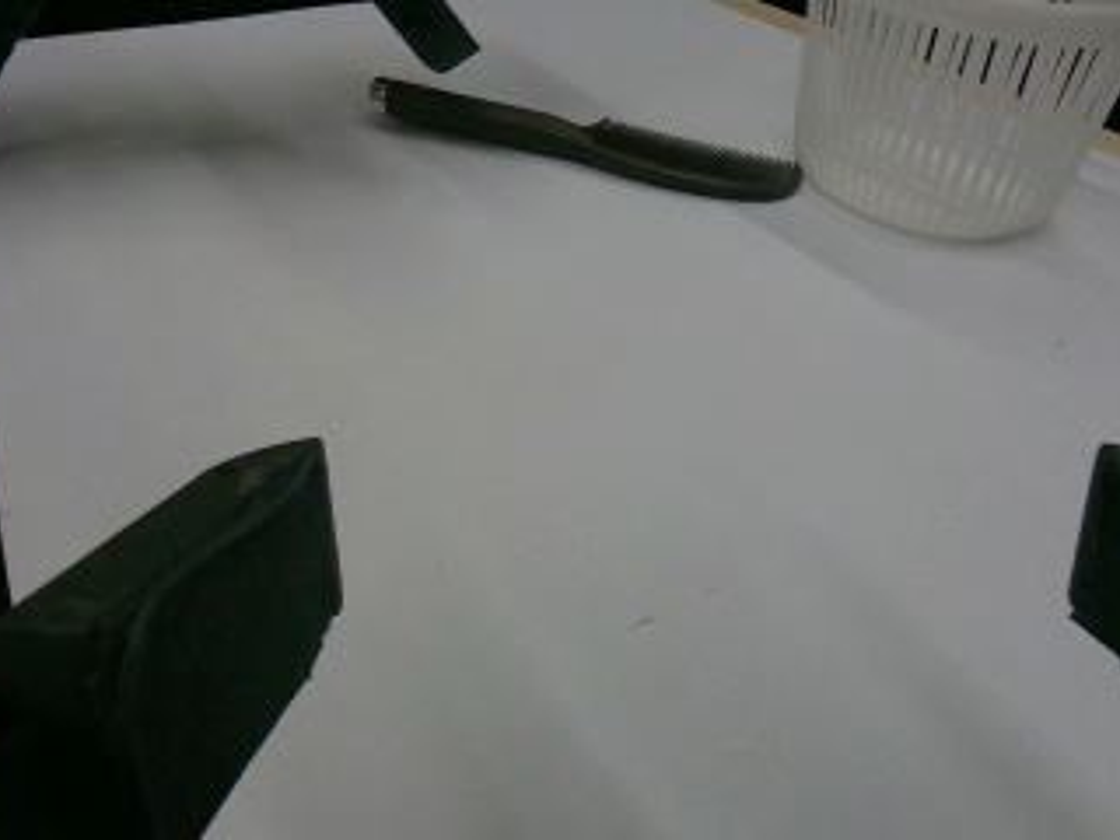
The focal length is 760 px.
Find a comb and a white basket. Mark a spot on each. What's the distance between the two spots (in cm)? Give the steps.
Comb: pixel (670, 162), depth: about 35.3 cm
White basket: pixel (957, 89), depth: about 28.1 cm
Difference in the image plane: about 10.4 cm
Depth difference = 35.3 - 28.1 = 7.2 cm
Distance = sqrt(difference in the image plane^2 + depth difference^2) = sqrt(10.4^2 + 7.2^2) = 12.6 cm
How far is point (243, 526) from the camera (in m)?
0.069
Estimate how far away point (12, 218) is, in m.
0.308
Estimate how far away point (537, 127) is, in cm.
36.8
